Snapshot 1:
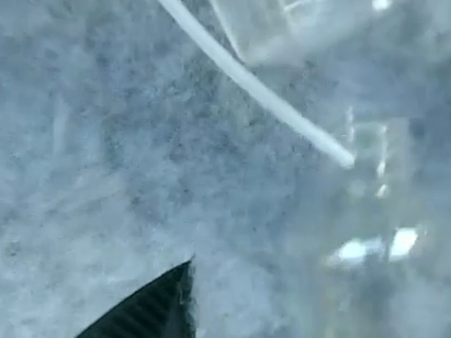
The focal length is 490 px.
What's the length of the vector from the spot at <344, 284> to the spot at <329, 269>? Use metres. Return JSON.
{"answer_m": 0.007}
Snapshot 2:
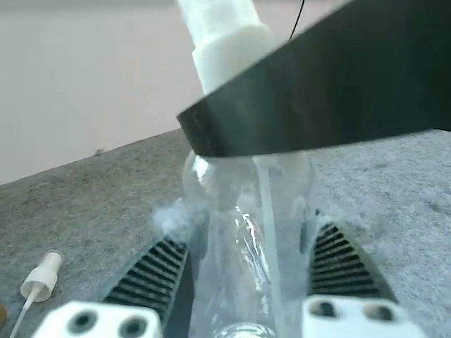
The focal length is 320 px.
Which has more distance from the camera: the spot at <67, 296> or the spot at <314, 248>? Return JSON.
{"answer": "spot at <67, 296>"}
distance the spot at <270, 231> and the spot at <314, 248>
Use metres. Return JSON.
{"answer_m": 0.017}
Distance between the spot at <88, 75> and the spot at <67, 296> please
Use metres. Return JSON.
{"answer_m": 0.286}
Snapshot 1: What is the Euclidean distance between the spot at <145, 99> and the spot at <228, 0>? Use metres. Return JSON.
{"answer_m": 0.030}
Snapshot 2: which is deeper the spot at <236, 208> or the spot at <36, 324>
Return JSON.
{"answer": "spot at <36, 324>"}
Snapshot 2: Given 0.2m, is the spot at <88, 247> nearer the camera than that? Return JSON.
{"answer": false}
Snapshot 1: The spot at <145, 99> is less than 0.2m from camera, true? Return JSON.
{"answer": true}
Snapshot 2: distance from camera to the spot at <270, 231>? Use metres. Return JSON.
{"answer_m": 0.127}
